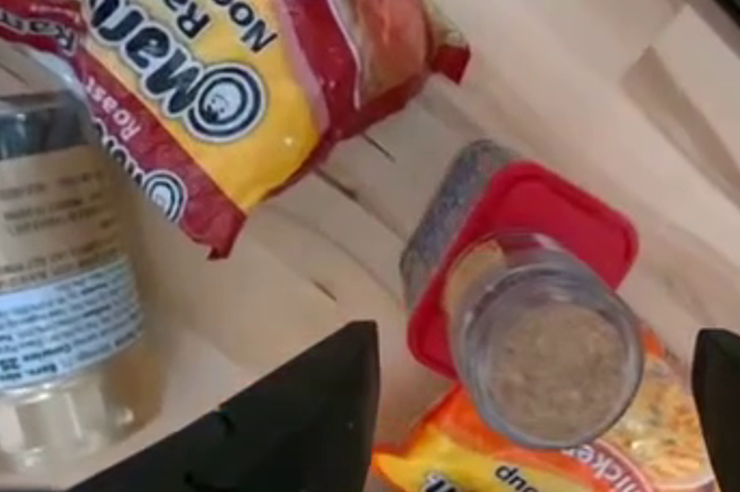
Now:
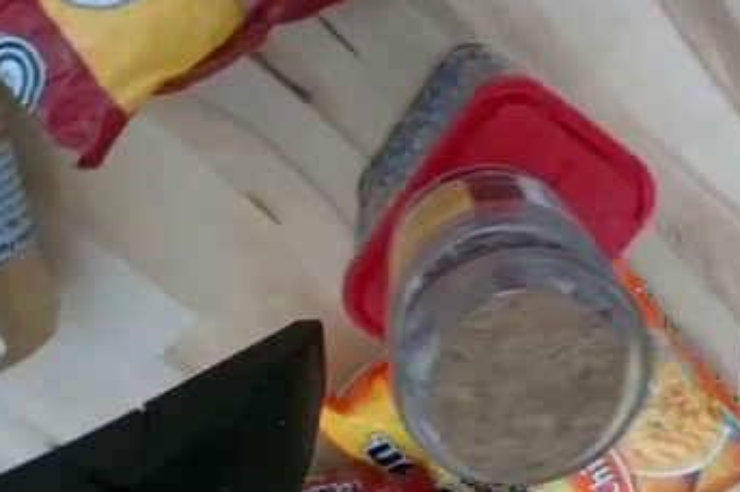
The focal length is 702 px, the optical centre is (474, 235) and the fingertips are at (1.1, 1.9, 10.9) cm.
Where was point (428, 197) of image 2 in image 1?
[468, 256]
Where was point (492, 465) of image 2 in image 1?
[542, 431]
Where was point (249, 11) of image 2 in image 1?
[322, 134]
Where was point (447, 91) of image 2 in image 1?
[468, 179]
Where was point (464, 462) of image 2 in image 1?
[522, 430]
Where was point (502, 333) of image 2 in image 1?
[538, 333]
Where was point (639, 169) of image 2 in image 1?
[624, 222]
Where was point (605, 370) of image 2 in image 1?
[611, 355]
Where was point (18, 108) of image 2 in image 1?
[144, 224]
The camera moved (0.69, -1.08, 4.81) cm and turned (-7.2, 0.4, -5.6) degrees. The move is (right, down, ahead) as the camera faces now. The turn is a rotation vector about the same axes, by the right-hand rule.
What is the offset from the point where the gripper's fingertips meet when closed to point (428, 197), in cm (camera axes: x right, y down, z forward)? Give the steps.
Same point in image 1: (468, 256)
Lens distortion: small
With the camera's turn undone = (468, 256) rotated by (7.2, -0.4, 5.6) degrees = (465, 167)
Parallax in x = 465 - 428 = 37 px
Pixels from centre = 465 - 474 = -9 px
Depth = (focal length * move right - pixels from centre * move ahead) / parallax = (702 * 0.69 - (-9) * 4.81) / 37 = (484.38 - (-43.29)) / 37 = 527.67 / 37 = 14.3 cm
Right of the camera = (x - centre x) * depth / focal length = (428 - 474) * 14.3 / 702 = -0.9 cm
Down from the camera = (y - centre y) * depth / focal length = (197 - 235) * 14.3 / 702 = -0.8 cm
Offset = (right, down, depth) - fingertips = (-0.9, -0.8, 14.3) - (1.1, 1.9, 10.9) = (-2.0, -2.7, 3.4) cm
Would the fingertips close on that exact spot? no
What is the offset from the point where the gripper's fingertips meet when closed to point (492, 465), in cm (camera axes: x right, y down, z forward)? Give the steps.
Same point in image 1: (542, 431)
Lens distortion: small
With the camera's turn undone = (542, 431) rotated by (7.2, -0.4, 5.6) degrees = (521, 344)
Parallax in y = 344 - 465 = -121 px
Pixels from centre = 344 - 235 = 109 px
Depth = (focal length * move down - pixels from centre * move ahead) / parallax = (702 * (-1.08) - 109 * 4.81) / (-121) = (-758.16 - 524.29) / (-121) = -1282.45 / (-121) = 10.6 cm
Right of the camera = (x - centre x) * depth / focal length = (492 - 474) * 10.6 / 702 = 0.3 cm
Down from the camera = (y - centre y) * depth / focal length = (465 - 235) * 10.6 / 702 = 3.5 cm
Offset = (right, down, depth) - fingertips = (0.3, 3.5, 10.6) - (1.1, 1.9, 10.9) = (-0.8, 1.6, -0.3) cm
Would the fingertips close on that exact spot? maybe
